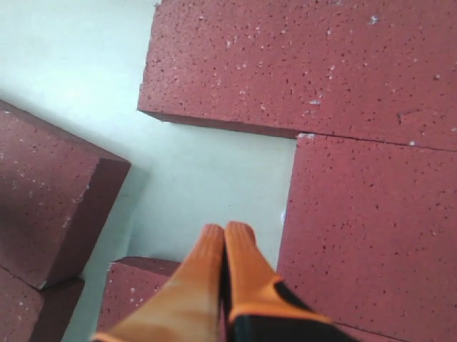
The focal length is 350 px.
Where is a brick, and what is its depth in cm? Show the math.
Location: (367, 251)
Edge pixels: (363, 329), (386, 144)
Size in pixels = √((386 - 363)² + (329 - 144)²) = 186 px
Actual size ≈ 11.8 cm
Depth = focal length · actual size / size in pixels = 350 · 11.8 / 186 = 22.2 cm
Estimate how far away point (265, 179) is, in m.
0.30
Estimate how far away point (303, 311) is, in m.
0.07
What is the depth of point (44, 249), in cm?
28.5
